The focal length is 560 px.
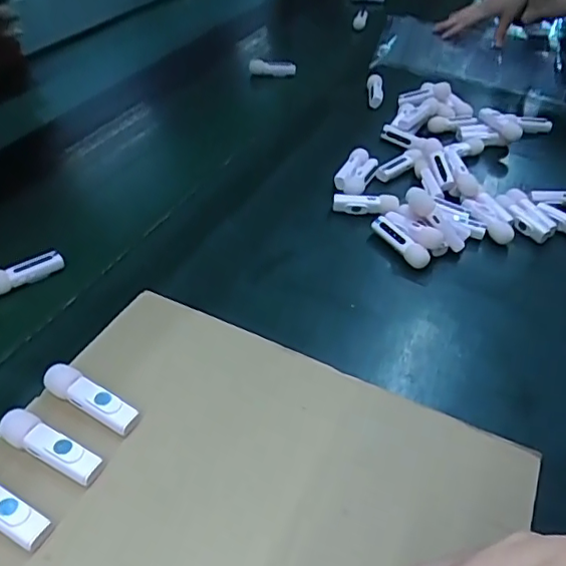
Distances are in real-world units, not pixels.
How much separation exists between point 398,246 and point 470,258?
69 mm

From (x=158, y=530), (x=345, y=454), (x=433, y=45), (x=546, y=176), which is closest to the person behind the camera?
(x=158, y=530)

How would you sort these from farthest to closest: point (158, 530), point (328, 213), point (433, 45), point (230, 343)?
1. point (433, 45)
2. point (328, 213)
3. point (230, 343)
4. point (158, 530)

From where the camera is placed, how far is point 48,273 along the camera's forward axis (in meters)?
0.475

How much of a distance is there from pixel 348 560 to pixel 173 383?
0.495 ft

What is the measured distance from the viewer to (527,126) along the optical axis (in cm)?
65.0

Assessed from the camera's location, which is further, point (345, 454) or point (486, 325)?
point (486, 325)

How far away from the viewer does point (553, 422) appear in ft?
1.308

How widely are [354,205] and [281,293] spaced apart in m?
0.135

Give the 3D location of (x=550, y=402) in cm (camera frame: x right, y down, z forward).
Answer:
(19.3, 8.7, 40.7)

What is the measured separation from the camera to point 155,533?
0.988 feet

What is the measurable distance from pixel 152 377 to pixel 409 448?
0.171 meters

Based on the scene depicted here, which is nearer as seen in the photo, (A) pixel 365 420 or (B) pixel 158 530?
(B) pixel 158 530

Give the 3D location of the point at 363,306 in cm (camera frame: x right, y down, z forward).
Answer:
(6.6, 1.9, 46.2)

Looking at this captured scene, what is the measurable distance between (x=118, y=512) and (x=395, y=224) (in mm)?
342

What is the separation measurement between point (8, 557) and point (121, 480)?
6.5 centimetres

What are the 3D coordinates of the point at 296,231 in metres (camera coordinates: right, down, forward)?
(0.013, -0.048, 0.526)

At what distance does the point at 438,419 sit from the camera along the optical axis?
362 mm

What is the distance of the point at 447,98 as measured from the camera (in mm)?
691

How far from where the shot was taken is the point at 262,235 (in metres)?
0.513

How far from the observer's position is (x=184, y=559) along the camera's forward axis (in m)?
0.293

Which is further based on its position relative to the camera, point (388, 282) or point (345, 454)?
point (388, 282)

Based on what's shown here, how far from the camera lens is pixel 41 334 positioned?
0.439 metres
